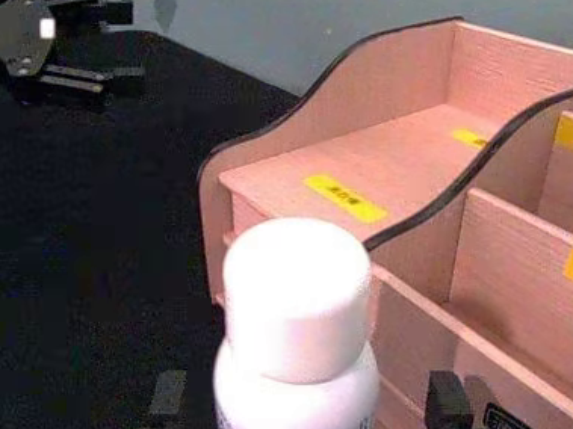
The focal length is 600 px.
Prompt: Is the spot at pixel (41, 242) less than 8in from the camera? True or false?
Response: False

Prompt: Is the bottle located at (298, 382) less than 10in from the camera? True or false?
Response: True

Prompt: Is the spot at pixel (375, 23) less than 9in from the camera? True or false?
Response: False

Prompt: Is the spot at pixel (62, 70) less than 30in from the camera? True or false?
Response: True

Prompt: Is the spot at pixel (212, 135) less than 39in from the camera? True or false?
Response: True

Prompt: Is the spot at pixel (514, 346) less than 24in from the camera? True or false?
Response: True

